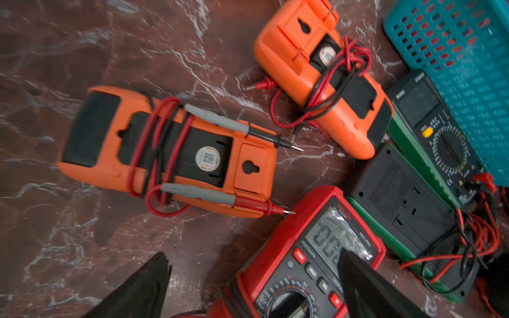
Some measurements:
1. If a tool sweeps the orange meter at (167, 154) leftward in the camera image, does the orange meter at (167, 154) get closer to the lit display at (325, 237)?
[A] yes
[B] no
B
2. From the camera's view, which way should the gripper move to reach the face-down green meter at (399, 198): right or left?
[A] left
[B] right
B
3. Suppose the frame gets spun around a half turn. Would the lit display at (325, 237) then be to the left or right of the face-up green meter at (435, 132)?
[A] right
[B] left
A
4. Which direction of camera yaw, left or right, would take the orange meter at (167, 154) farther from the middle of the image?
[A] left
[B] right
B
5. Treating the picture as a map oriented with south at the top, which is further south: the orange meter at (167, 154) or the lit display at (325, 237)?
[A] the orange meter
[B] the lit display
A
